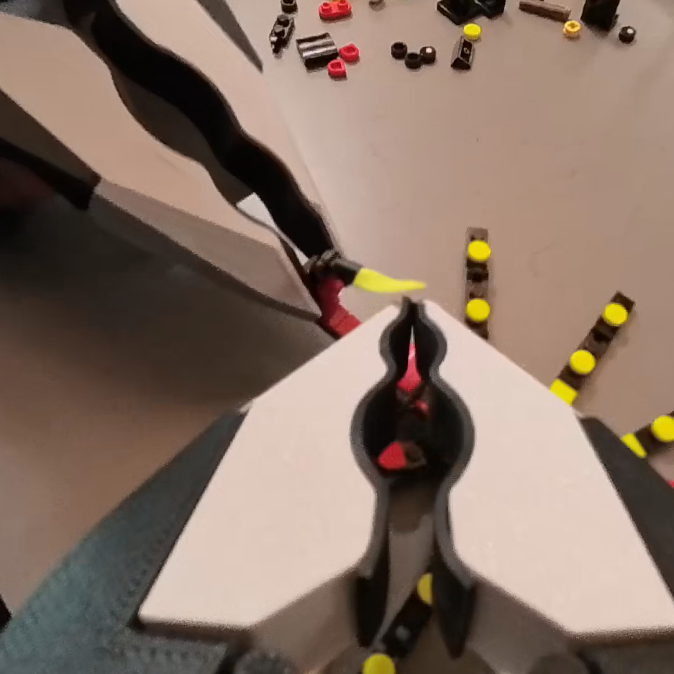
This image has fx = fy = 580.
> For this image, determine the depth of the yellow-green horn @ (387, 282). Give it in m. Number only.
0.170
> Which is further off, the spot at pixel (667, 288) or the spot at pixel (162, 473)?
spot at pixel (667, 288)
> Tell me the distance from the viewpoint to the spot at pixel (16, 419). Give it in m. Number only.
0.204
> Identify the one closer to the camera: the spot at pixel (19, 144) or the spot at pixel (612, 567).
spot at pixel (612, 567)
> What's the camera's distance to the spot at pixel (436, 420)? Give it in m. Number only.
0.107
